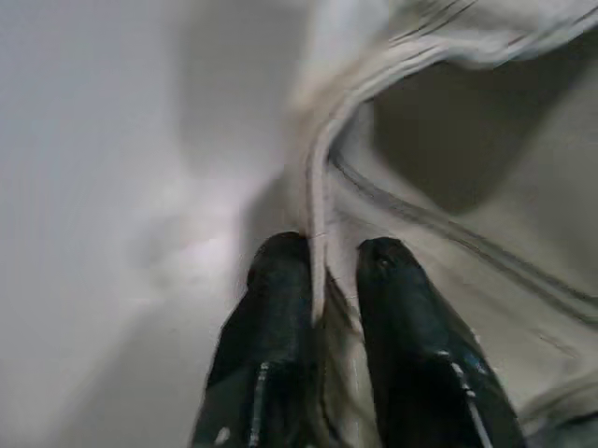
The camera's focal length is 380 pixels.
Q: In this picture, how far from the camera is point (316, 335)? [centimetres]
A: 6.8
Q: Point to the garment.
A: (322, 215)
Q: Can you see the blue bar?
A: no
